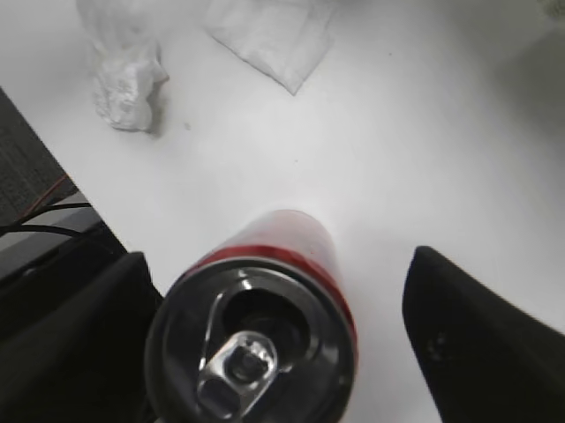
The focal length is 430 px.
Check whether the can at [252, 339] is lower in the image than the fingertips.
yes
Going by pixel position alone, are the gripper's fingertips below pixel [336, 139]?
yes
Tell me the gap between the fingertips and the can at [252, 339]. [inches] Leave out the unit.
1.4
